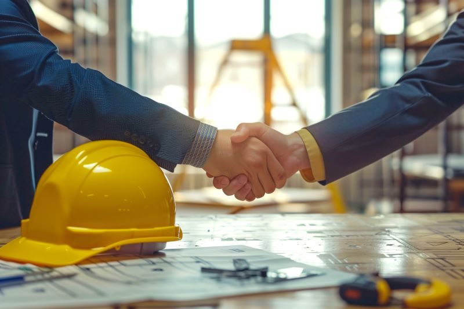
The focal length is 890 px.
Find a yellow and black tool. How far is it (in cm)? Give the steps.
Pixel: (385, 288)
Opposite edges: (340, 288), (450, 293)
Size in pixels = √((450 − 340)² + (293 − 288)²) = 110 px
Real size ≈ 13.7 cm
Depth = focal length × real size / size in pixels = 890 × 13.7 / 110 = 110.8 cm
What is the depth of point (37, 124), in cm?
171.7
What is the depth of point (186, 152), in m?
1.58
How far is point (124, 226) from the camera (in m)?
1.30
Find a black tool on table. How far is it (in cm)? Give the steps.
Pixel: (260, 272)
Opposite edges: (201, 270), (323, 273)
Size in pixels = √((323 − 201)² + (273 − 270)²) = 122 px
Real size ≈ 16.4 cm
Depth = focal length × real size / size in pixels = 890 × 16.4 / 122 = 119.6 cm
